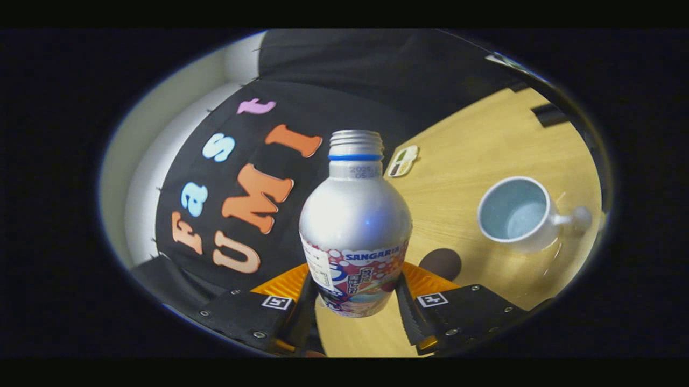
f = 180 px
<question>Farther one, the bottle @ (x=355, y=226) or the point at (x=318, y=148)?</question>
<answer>The point at (x=318, y=148).</answer>
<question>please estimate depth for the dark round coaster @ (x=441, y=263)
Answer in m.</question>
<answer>0.200 meters.</answer>
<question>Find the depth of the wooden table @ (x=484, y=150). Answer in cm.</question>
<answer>19.2 centimeters.</answer>
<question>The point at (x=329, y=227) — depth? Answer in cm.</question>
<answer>7.7 centimeters.</answer>
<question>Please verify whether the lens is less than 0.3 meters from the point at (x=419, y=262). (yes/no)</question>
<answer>Yes.</answer>
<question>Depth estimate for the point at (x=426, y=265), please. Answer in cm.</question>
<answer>23.0 centimeters.</answer>
